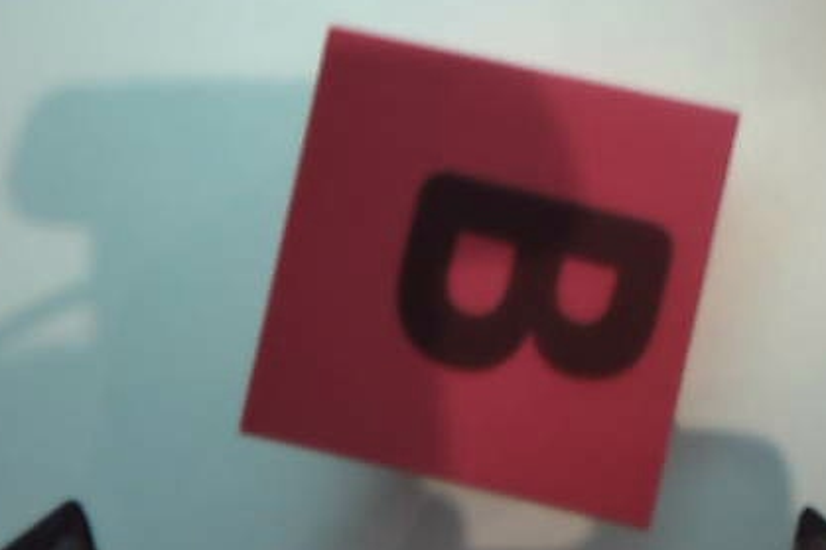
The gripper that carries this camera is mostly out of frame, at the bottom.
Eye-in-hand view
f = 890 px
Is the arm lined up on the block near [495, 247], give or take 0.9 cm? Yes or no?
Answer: No
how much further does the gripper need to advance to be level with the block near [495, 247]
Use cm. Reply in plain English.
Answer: Looking down the gripper's axis, the fingertips are behind the block near [495, 247] by 2.7 cm.
